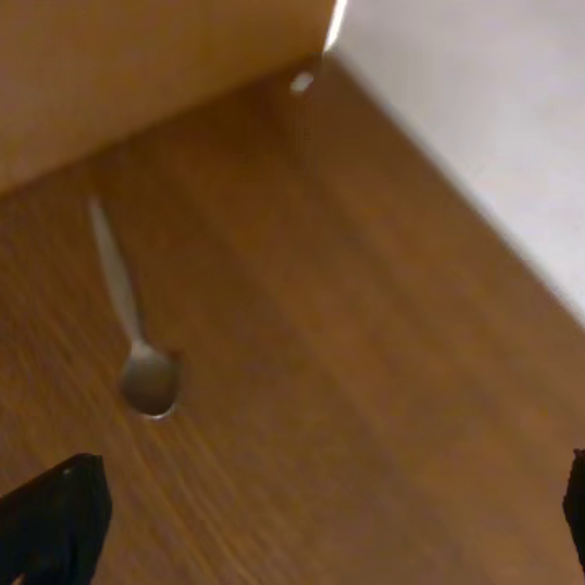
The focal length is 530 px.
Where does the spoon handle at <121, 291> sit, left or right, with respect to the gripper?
left
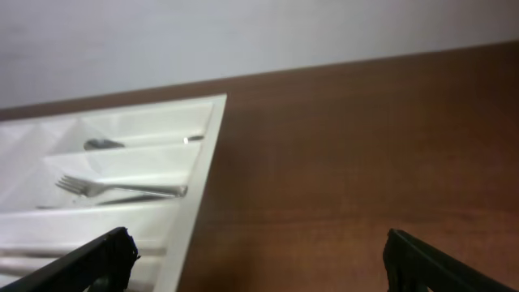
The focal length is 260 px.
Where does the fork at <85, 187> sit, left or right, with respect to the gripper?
left
